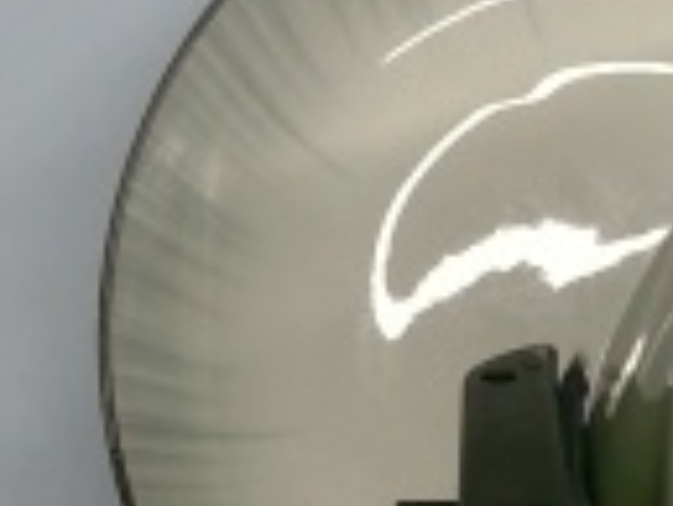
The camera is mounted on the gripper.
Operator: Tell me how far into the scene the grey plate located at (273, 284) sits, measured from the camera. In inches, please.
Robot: About 7.1 inches.
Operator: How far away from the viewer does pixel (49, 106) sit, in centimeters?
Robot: Maybe 20.4 centimeters.
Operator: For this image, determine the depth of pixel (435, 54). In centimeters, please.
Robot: That's 19.7 centimeters.
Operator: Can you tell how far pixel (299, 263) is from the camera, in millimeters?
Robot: Looks like 184 millimeters.
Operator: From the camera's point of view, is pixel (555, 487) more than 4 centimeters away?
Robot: yes
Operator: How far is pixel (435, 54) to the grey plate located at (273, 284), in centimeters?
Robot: Around 4.9 centimeters.
